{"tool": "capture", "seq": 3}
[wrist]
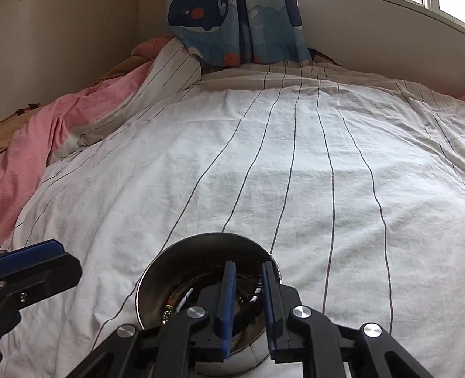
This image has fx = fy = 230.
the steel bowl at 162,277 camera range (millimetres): 155
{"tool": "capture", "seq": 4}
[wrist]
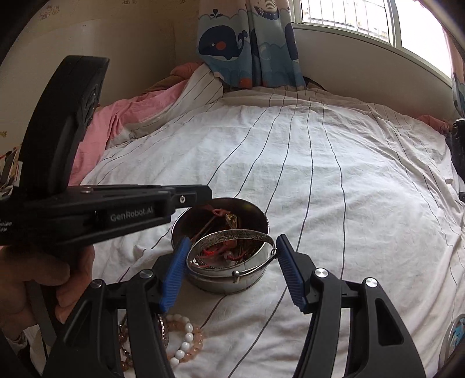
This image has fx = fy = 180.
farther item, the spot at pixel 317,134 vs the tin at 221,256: spot at pixel 317,134
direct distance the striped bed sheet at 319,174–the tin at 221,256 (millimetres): 221
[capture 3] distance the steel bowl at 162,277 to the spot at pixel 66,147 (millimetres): 462
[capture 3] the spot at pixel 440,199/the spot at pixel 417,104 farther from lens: spot at pixel 417,104
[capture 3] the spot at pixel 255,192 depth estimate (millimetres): 265
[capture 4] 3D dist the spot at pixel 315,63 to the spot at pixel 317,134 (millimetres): 596
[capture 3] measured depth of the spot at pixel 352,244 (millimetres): 181
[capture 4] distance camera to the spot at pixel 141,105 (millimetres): 471
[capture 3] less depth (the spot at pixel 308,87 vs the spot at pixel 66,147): spot at pixel 66,147
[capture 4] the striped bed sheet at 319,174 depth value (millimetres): 284
